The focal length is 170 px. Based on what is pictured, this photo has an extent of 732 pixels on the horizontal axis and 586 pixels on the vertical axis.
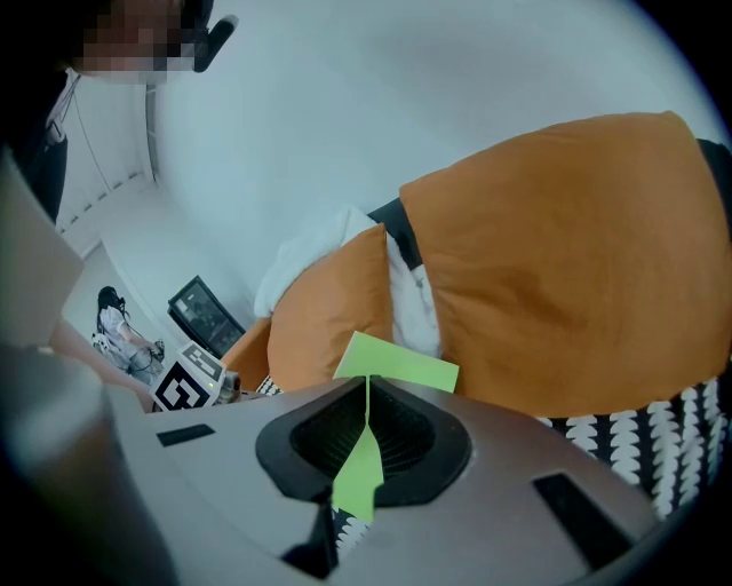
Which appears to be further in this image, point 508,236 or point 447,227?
point 447,227

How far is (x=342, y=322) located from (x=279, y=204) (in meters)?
0.553

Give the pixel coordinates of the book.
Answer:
(395, 366)

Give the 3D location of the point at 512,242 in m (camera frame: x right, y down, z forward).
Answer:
(0.156, -0.053, 0.148)

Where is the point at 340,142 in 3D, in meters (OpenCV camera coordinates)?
(-0.065, -0.367, 0.344)

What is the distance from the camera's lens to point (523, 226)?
0.137 metres

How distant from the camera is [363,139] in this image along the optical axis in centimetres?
32.0

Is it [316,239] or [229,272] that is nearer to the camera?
[316,239]

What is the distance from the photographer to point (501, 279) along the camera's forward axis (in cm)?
16.3

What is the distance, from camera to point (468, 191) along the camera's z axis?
0.592ft

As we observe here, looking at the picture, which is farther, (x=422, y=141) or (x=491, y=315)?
(x=422, y=141)

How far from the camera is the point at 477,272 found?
18.6 centimetres

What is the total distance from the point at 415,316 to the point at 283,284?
0.358 metres

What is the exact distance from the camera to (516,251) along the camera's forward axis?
0.146 metres

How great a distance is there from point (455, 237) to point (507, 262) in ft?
0.239

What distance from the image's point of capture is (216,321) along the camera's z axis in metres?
1.502

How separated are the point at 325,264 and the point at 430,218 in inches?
9.12

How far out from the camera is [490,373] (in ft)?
0.576
